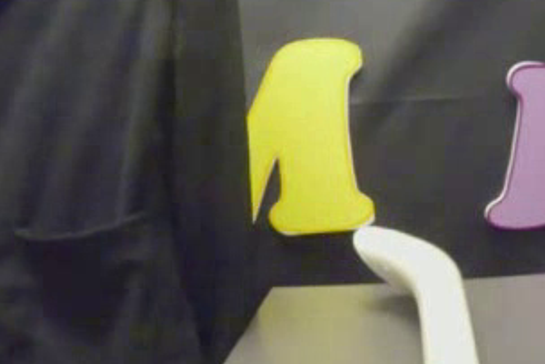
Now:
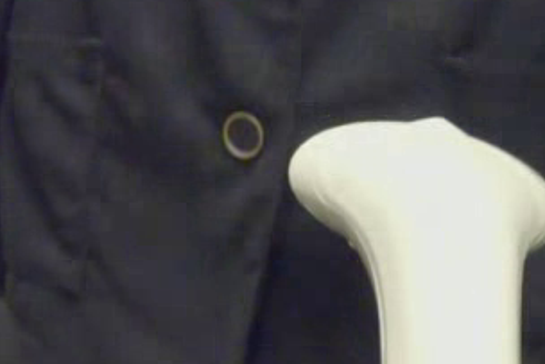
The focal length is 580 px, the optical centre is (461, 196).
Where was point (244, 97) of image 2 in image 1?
out of view
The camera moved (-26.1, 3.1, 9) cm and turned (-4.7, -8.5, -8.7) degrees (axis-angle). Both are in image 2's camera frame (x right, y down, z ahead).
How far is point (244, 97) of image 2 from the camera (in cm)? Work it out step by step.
Same point in image 1: out of view, so can't triangulate
Depth by eye ~ 25.9 cm
